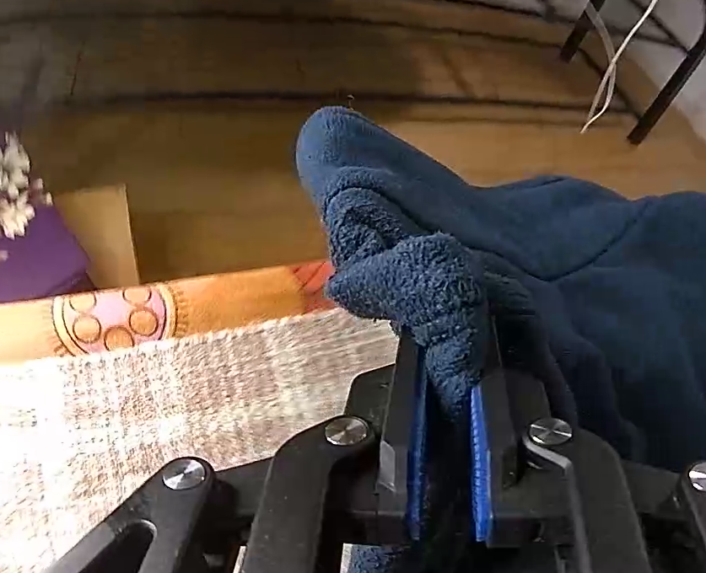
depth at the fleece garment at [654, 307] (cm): 19
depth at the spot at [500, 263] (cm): 18
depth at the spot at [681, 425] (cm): 17
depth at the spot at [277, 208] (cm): 71
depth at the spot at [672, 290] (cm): 20
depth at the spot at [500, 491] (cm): 7
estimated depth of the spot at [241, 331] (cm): 22
